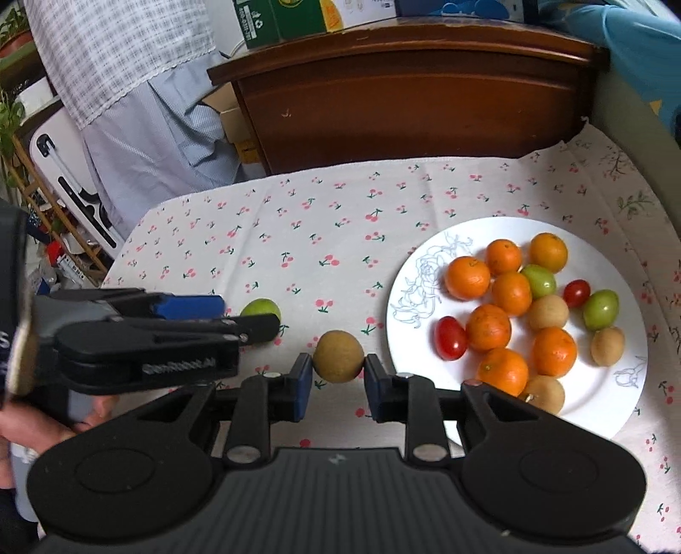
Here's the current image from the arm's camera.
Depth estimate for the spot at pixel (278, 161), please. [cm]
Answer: roughly 45.0 cm
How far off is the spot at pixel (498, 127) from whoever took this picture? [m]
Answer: roughly 0.307 m
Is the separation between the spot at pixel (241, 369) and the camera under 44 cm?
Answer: yes
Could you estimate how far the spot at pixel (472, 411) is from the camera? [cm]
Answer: roughly 7.4 cm
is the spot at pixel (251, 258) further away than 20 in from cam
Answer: no
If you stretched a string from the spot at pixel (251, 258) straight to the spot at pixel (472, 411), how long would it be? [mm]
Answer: roughly 265 mm
